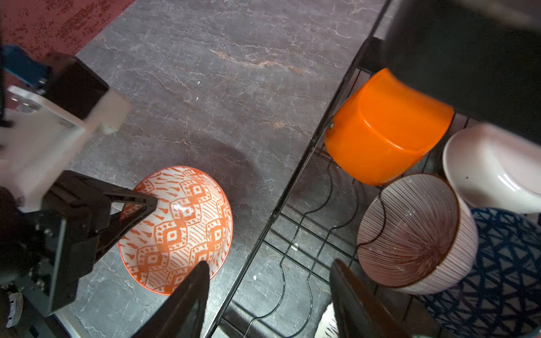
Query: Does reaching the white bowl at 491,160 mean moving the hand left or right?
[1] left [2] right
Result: 2
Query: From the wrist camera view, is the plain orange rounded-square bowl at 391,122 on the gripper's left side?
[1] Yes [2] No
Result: 2
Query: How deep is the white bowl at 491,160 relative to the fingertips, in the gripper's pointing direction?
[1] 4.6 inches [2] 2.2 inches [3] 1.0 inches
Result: 1
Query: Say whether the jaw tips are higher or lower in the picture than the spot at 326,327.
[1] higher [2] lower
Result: 1
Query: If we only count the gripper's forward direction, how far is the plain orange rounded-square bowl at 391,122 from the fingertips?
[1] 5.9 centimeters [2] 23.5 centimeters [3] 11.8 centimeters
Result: 3
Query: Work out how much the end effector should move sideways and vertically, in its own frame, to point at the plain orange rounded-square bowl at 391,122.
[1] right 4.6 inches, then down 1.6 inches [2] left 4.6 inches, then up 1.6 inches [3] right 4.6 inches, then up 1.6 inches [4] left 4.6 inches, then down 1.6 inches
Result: 3
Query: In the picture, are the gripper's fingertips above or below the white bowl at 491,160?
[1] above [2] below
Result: 2
